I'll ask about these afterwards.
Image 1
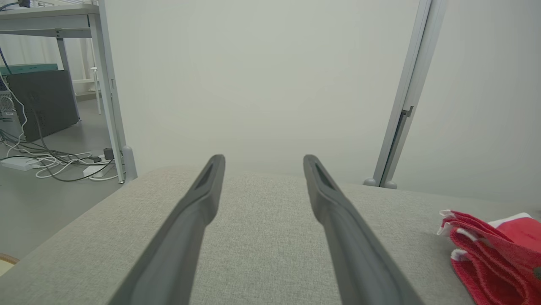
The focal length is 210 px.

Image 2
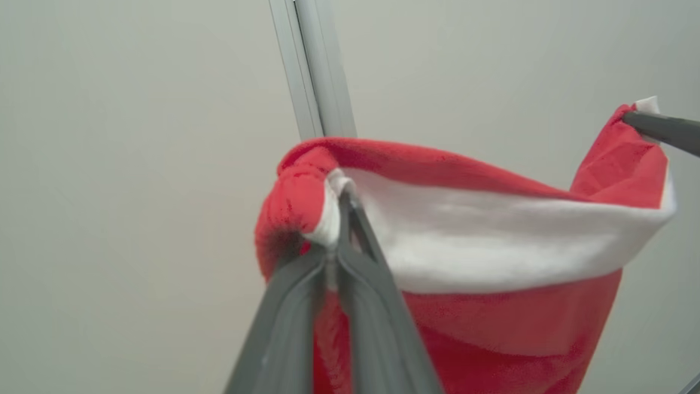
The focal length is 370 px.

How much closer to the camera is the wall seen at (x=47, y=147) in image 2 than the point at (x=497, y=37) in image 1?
0.225 metres
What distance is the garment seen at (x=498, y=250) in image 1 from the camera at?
0.202 metres
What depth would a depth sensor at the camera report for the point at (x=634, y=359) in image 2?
0.680 metres
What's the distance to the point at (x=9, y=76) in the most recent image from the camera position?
0.293 metres
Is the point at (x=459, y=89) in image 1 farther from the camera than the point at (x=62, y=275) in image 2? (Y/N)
Y
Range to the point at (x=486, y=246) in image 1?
0.214 metres
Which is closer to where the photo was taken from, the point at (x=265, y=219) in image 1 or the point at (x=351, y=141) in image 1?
The point at (x=265, y=219) in image 1
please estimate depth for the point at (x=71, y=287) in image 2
0.319 metres
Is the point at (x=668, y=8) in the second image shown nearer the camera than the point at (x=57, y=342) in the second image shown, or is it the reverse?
The point at (x=57, y=342) in the second image shown
